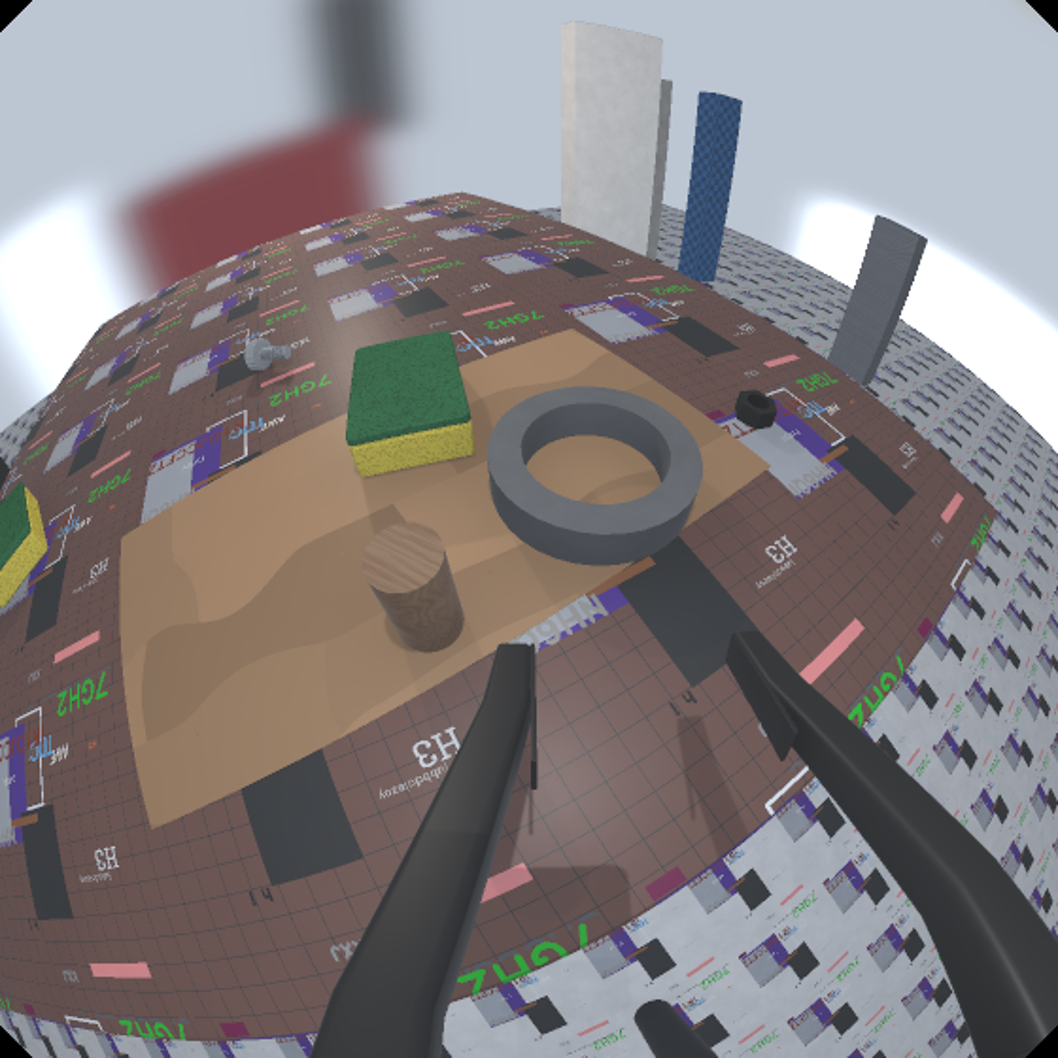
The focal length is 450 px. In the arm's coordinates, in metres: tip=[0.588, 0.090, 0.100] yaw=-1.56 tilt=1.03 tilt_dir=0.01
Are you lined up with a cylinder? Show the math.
Cylinder: at (414, 584)
Going straight down, the gripper lands at: (601, 721)
Error right in the image ~ -0.065 m
Error up in the image ~ 0.034 m
Image right, in the arm's axes = (cos(yaw), sin(yaw)) = (cos(-1.56), sin(-1.56)) = (0.011, -1.000)
Image up, in the arm's axes = (-sin(yaw), cos(yaw)) = (1.000, 0.011)
Move = error right * image right + error up * image up = -0.065 * (0.011, -1.000) + 0.034 * (1.000, 0.011) = (0.033, 0.065) m
New position = tip + move = (0.588, 0.090) + (0.033, 0.065) = (0.621, 0.155) m
Length of the move = sqrt(0.033**2 + 0.065**2) = 0.073 m
Lined up (within 0.02 m)? 0.073 >= 0.02, so no
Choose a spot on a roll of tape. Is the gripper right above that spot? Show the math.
Roll of tape: at (590, 524)
Going straight down, the gripper lands at: (601, 721)
Error right in the image ~ -0.001 m
Error up in the image ~ 0.078 m
Image right, in the arm's axes = (cos(yaw), sin(yaw)) = (cos(-1.56), sin(-1.56)) = (0.011, -1.000)
Image up, in the arm's axes = (-sin(yaw), cos(yaw)) = (1.000, 0.011)
Move = error right * image right + error up * image up = -0.001 * (0.011, -1.000) + 0.078 * (1.000, 0.011) = (0.078, 0.002) m
New position = tip + move = (0.588, 0.090) + (0.078, 0.002) = (0.666, 0.092) m
Length of the move = sqrt(0.078**2 + 0.002**2) = 0.078 m
Lined up (within 0.02 m)? 0.078 >= 0.02, so no
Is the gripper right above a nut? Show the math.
Nut: at (752, 414)
Going straight down, the gripper lands at: (601, 721)
Error right in the image ~ 0.120 m
Error up in the image ~ 0.179 m
Image right, in the arm's axes = (cos(yaw), sin(yaw)) = (cos(-1.56), sin(-1.56)) = (0.011, -1.000)
Image up, in the arm's axes = (-sin(yaw), cos(yaw)) = (1.000, 0.011)
Move = error right * image right + error up * image up = 0.120 * (0.011, -1.000) + 0.179 * (1.000, 0.011) = (0.180, -0.118) m
New position = tip + move = (0.588, 0.090) + (0.180, -0.118) = (0.768, -0.028) m
Length of the move = sqrt(0.180**2 + (-0.118)**2) = 0.215 m
Lined up (within 0.02 m)? 0.215 >= 0.02, so no
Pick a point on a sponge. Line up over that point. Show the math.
Sponge: at (407, 405)
Going straight down, the gripper lands at: (601, 721)
Error right in the image ~ -0.094 m
Error up in the image ~ 0.159 m
Image right, in the arm's axes = (cos(yaw), sin(yaw)) = (cos(-1.56), sin(-1.56)) = (0.011, -1.000)
Image up, in the arm's axes = (-sin(yaw), cos(yaw)) = (1.000, 0.011)
Move = error right * image right + error up * image up = -0.094 * (0.011, -1.000) + 0.159 * (1.000, 0.011) = (0.158, 0.096) m
New position = tip + move = (0.588, 0.090) + (0.158, 0.096) = (0.746, 0.186) m
Length of the move = sqrt(0.158**2 + 0.096**2) = 0.185 m
Lined up before moving (within 0.02 m)? 0.185 >= 0.02, so no
